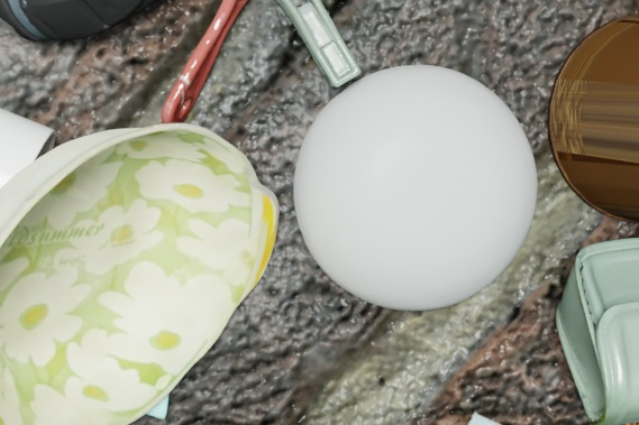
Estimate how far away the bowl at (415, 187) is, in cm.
60.4
